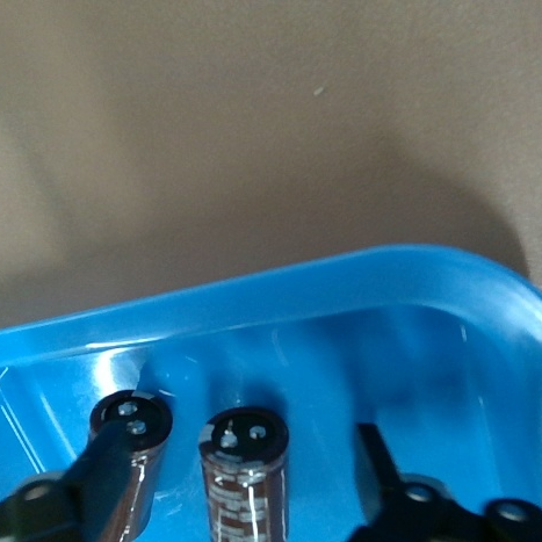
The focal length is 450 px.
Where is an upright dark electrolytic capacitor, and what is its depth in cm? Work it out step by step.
Position in the image: (241, 486)
Opposite edges: (203, 481), (286, 481)
Span in the image = 286 - 203 = 83 px
Physical span ≈ 2.6 cm
Distance = focal length * physical span / span in the image = 450 * 2.6 / 83 = 14.1 cm
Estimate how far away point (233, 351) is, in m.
0.155
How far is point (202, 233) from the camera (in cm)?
14.5
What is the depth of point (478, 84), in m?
0.104
